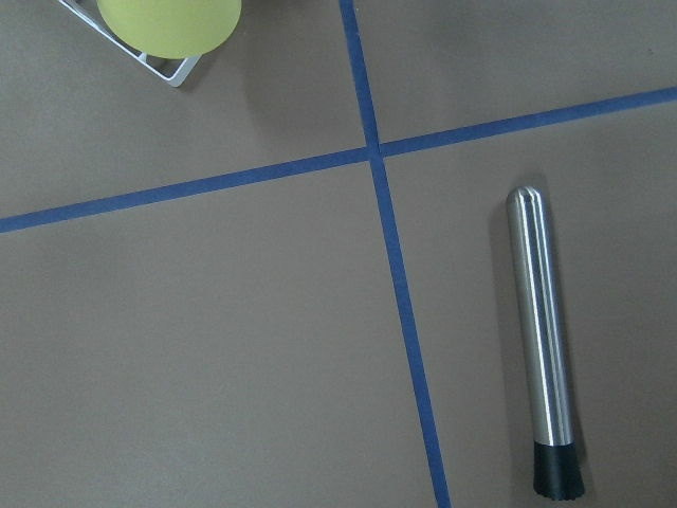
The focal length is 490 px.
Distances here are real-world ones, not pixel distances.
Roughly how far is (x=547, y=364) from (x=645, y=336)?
8.1 cm

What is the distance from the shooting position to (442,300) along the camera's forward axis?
0.349 m

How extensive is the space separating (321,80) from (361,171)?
70 mm

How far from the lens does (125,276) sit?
1.145 feet

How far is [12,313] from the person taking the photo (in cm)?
34.9

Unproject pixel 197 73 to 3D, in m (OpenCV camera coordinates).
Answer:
(-0.100, -0.129, 0.347)

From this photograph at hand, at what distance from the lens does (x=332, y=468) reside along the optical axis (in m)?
0.351

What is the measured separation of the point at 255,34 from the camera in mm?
346

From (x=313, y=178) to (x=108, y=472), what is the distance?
0.256 metres

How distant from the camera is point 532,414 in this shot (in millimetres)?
341

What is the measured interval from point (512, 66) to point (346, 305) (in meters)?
0.205

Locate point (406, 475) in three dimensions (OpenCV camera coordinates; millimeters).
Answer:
(48, 156, 351)

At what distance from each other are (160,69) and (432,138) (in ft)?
0.637

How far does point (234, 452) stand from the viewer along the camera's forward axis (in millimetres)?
351

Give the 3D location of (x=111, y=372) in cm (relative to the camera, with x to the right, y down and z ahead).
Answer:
(-16.2, 8.2, 35.0)

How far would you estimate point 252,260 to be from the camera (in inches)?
13.73

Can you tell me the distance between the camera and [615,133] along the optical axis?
1.139 feet
